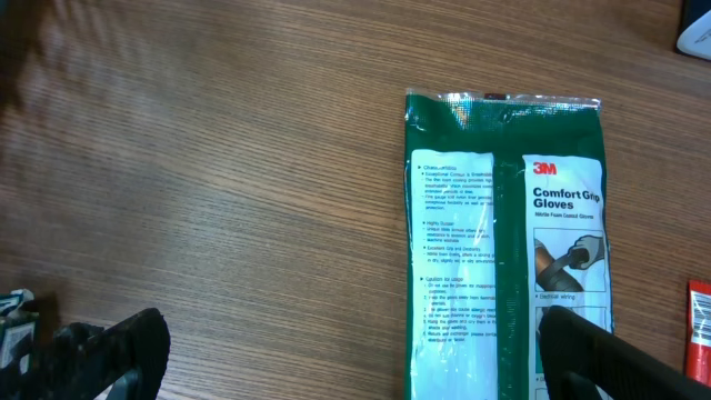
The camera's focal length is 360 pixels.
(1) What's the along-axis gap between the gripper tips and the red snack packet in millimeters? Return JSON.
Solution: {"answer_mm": 90}
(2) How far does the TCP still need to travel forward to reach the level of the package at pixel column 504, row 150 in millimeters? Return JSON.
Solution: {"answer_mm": 156}
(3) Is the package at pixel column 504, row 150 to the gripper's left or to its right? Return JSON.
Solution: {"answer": "right"}
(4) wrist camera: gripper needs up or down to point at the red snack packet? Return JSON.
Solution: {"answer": "down"}
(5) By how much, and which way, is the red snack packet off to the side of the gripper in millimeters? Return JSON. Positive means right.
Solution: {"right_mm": 216}
